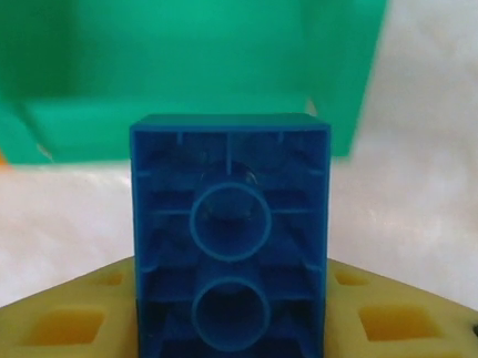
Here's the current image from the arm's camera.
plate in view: No.
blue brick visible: Yes.
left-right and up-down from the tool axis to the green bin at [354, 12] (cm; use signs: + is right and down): 3.2, -4.9
